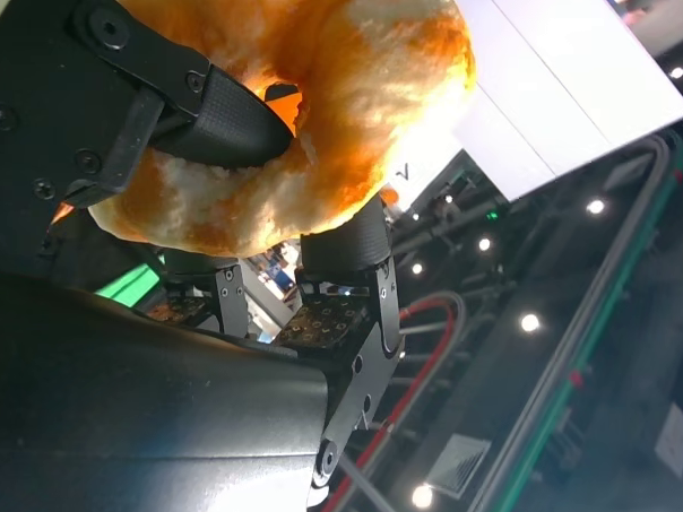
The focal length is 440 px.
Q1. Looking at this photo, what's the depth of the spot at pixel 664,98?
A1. 2.01 metres.

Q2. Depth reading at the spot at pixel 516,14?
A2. 2.15 metres.

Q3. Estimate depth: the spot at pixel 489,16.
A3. 2.22 metres.

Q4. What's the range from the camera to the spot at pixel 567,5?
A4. 2.01 metres.

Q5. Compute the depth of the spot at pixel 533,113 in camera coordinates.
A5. 2.41 metres.

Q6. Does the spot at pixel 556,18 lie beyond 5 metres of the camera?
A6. No.

